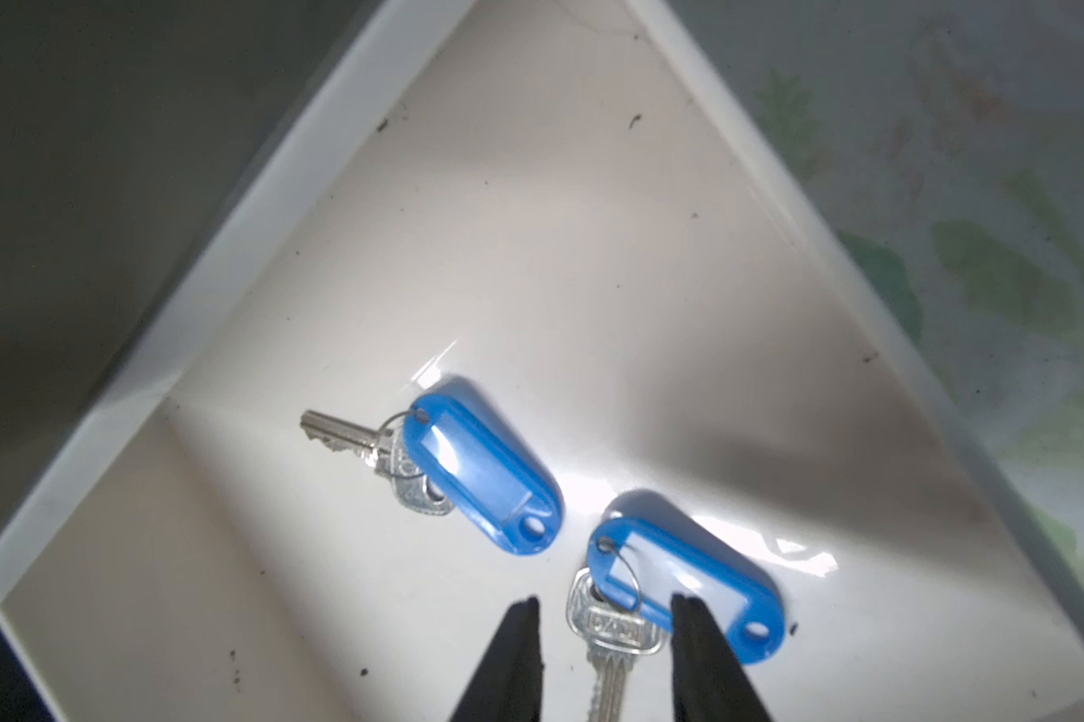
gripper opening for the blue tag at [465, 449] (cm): 2
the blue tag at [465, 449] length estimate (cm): 5
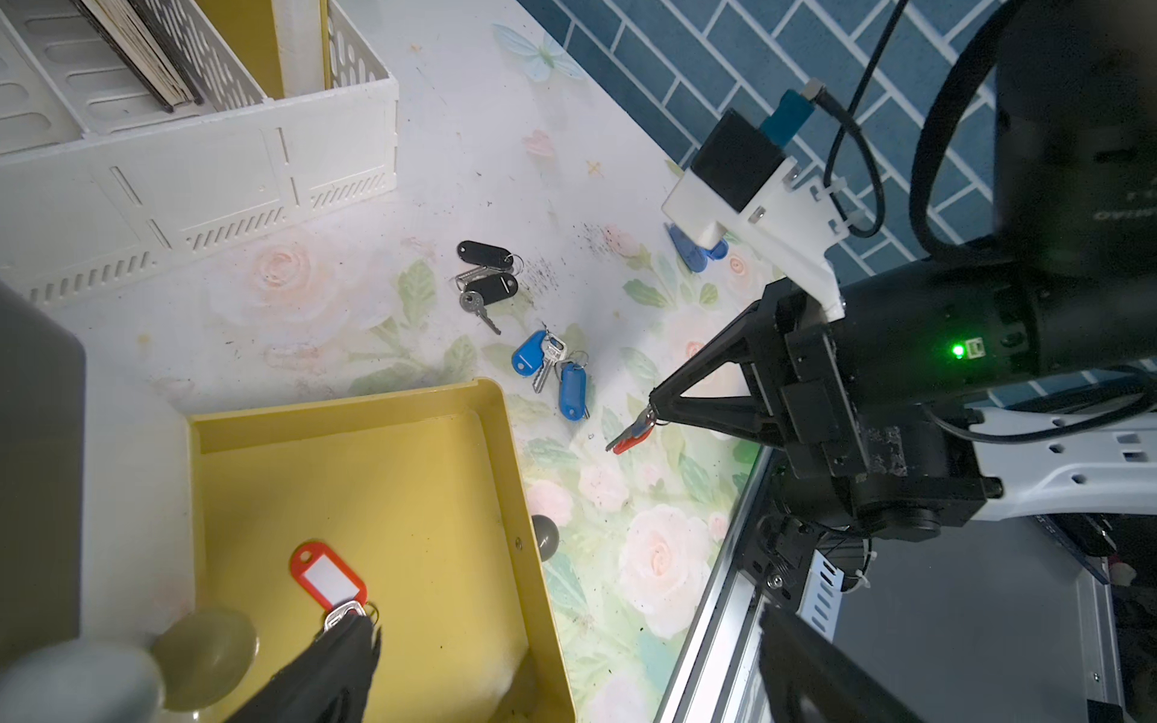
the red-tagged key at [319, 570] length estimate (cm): 4
